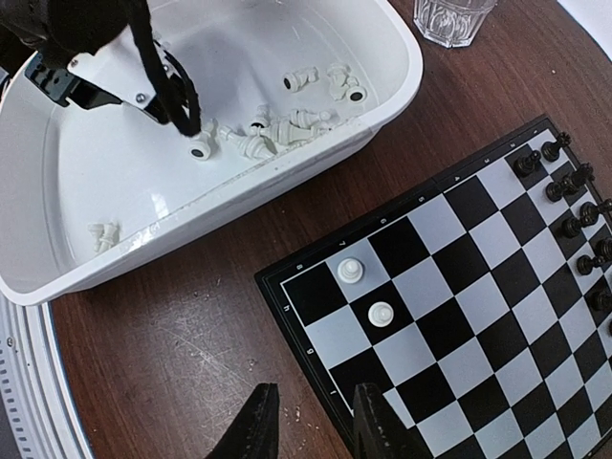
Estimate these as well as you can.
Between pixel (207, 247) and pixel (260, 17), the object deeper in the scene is pixel (260, 17).
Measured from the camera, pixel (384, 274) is 20.4 cm away.
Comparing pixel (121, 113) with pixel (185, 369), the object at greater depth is pixel (121, 113).
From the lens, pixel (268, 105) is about 25.8 cm away.
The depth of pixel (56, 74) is 17.3 cm.
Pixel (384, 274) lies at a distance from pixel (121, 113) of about 28.7 cm.
